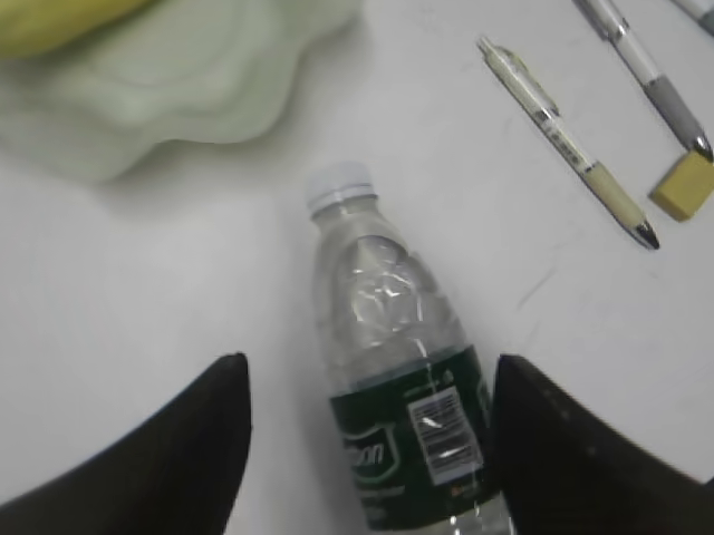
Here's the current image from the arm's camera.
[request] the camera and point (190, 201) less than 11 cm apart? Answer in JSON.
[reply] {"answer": false}
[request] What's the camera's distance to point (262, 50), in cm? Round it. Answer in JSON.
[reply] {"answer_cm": 29}
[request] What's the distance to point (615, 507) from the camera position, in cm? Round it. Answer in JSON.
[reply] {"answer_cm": 7}
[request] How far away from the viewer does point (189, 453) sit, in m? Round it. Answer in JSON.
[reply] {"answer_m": 0.08}
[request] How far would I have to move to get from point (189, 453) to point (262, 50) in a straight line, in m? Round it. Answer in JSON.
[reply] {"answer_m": 0.25}
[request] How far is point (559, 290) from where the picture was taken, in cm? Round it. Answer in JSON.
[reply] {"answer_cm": 28}
